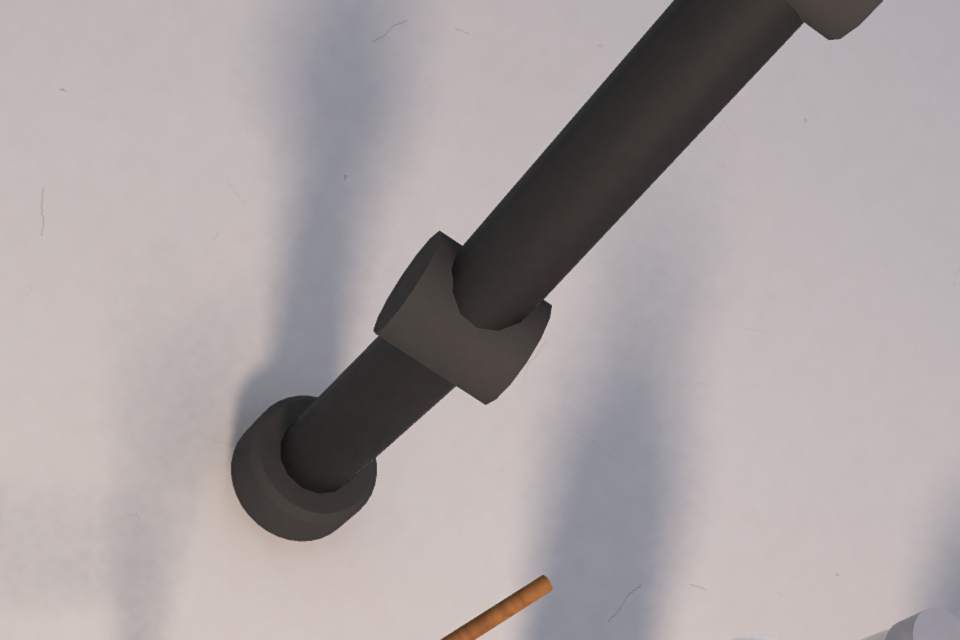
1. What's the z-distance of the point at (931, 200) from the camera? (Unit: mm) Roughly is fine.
1270mm
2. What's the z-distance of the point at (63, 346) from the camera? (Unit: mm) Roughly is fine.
894mm
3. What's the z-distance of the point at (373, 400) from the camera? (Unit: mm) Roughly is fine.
805mm
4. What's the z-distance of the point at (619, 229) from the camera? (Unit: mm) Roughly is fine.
1112mm
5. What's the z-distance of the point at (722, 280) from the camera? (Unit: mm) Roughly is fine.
1135mm
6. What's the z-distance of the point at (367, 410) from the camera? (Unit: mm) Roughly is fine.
812mm
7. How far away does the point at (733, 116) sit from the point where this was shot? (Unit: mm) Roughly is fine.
1209mm
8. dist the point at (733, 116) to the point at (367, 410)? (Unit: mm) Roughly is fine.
493mm
